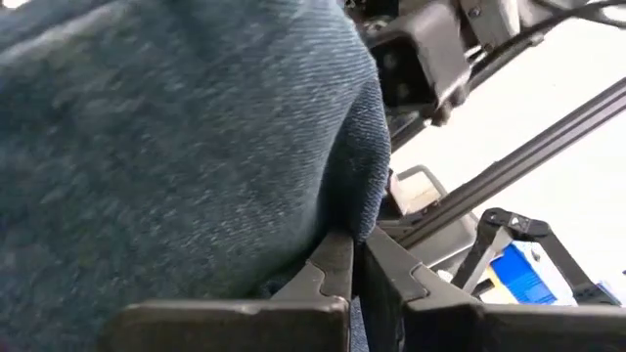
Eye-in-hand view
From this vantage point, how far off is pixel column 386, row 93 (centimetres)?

19.7cm.

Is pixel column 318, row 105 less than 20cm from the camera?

Yes.

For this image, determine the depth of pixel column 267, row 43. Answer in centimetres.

7.6cm.

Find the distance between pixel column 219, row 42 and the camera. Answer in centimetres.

7.4cm.

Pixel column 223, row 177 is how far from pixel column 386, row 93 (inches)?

5.6in.

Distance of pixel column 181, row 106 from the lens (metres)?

0.078m.

